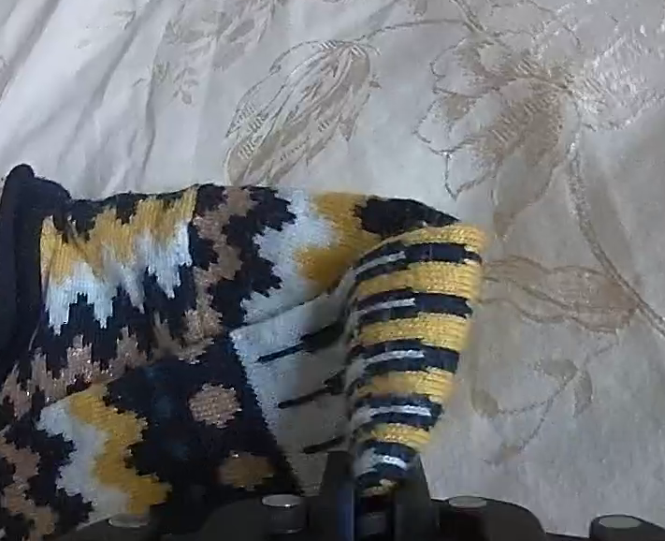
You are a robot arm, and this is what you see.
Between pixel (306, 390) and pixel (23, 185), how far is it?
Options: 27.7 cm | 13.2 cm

13.2 cm

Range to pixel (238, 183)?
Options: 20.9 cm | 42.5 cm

20.9 cm

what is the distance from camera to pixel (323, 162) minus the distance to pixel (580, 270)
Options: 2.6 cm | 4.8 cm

4.8 cm

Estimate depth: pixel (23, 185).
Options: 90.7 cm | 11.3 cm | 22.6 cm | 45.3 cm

22.6 cm

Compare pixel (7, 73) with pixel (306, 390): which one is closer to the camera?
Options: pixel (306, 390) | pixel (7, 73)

pixel (306, 390)

